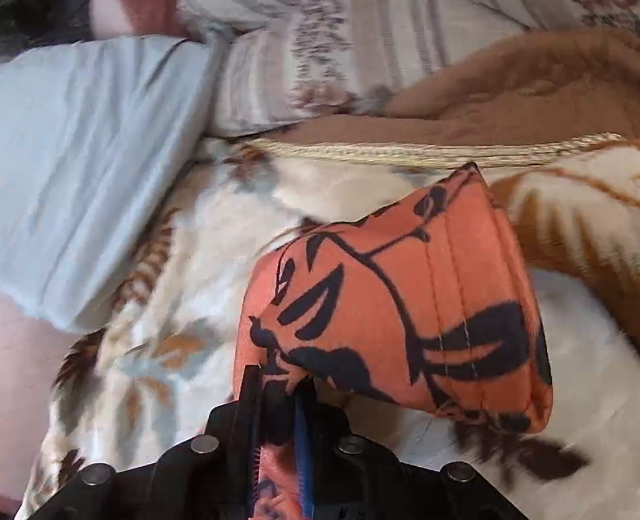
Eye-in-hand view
Quick one: depth of pixel (369, 305)?
Answer: 7.7 cm or so.
Which is at less depth: pixel (2, 451) or pixel (568, 271)?
Answer: It looks like pixel (568, 271) is nearer.
Pixel (407, 40) — depth?
Answer: Approximately 21.9 cm.
